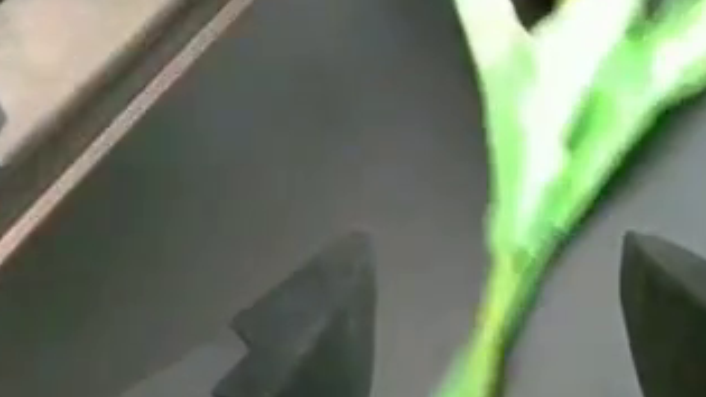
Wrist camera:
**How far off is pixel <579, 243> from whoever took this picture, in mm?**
134

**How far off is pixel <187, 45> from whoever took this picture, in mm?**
194

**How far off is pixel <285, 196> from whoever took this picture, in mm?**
156

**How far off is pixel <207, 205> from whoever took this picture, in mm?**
159

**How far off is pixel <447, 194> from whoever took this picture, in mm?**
147

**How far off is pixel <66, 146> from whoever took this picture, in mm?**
180

